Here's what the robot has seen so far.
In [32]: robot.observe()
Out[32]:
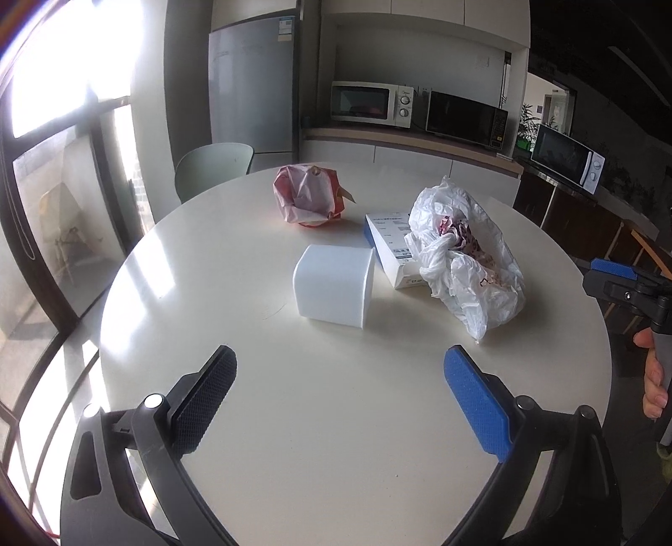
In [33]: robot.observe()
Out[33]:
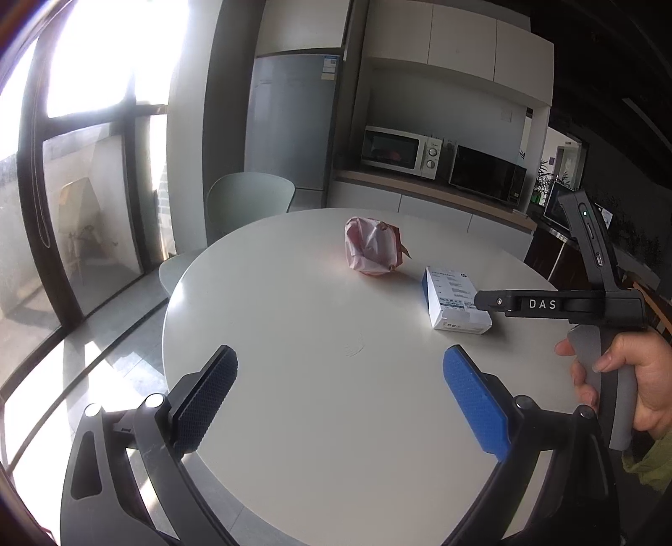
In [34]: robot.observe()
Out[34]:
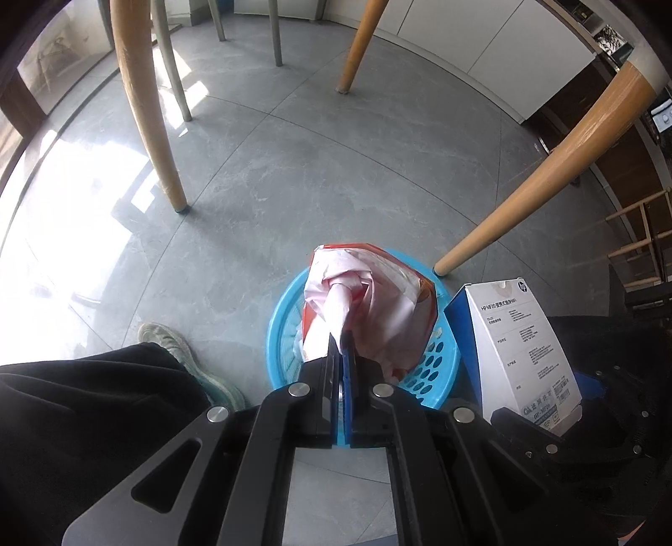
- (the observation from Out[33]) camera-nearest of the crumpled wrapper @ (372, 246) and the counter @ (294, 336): The counter.
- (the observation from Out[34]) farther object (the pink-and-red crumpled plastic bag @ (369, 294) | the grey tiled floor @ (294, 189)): The grey tiled floor.
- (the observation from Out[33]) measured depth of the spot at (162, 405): 2.5 in.
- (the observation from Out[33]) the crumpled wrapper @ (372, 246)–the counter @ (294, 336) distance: 7.2 in.
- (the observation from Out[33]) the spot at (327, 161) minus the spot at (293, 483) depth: 43.7 in.
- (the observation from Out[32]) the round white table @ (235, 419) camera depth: 6.0 in.
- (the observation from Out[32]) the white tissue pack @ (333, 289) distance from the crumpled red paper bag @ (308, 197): 7.0 in.
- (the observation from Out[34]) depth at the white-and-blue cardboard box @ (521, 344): 5.3 in.
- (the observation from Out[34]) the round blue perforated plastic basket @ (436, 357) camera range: 14.5 in.
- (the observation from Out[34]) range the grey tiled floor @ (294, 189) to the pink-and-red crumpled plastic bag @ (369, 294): 21.8 in.
